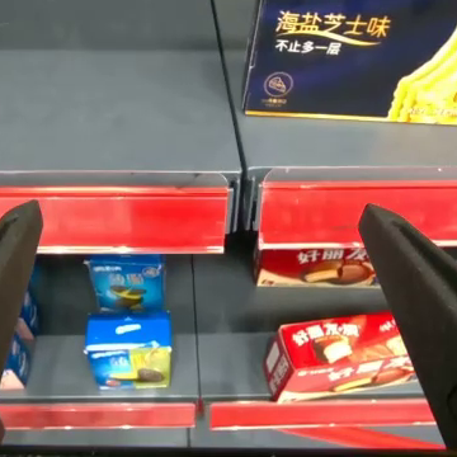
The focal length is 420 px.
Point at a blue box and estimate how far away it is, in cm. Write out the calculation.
Position in the image: (127, 351)
Edges: (85, 349), (170, 349)
Apparent size = 170 − 85 = 85 px
Real size ≈ 9.8 cm
Depth = focal length × real size / apparent size = 420 × 9.8 / 85 = 48.4 cm
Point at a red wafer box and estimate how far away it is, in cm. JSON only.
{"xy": [335, 356], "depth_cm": 49.4}
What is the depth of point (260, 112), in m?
0.27
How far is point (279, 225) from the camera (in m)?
0.24
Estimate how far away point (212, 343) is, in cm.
61.8
